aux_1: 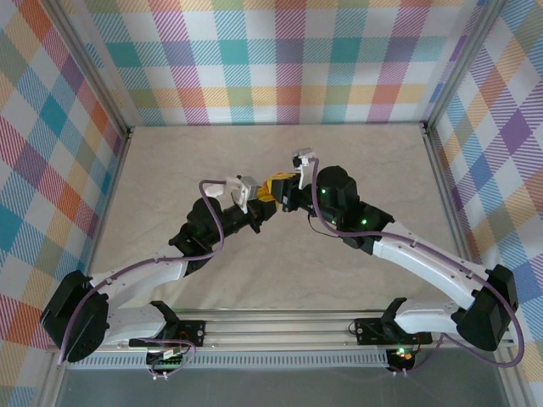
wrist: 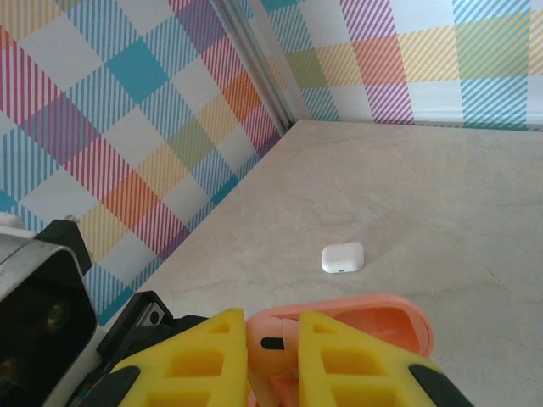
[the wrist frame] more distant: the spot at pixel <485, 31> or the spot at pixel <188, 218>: spot at pixel <188, 218>
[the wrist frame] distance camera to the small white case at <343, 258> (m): 0.46
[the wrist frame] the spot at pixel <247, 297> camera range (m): 0.51
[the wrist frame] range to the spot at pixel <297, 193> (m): 0.63
